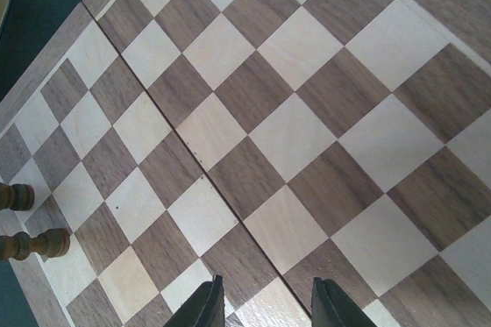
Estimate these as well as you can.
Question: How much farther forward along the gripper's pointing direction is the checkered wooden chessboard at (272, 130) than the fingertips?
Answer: 8.4 cm

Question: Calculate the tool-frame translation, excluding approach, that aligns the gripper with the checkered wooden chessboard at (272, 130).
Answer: right by 0.2 cm, up by 2.2 cm

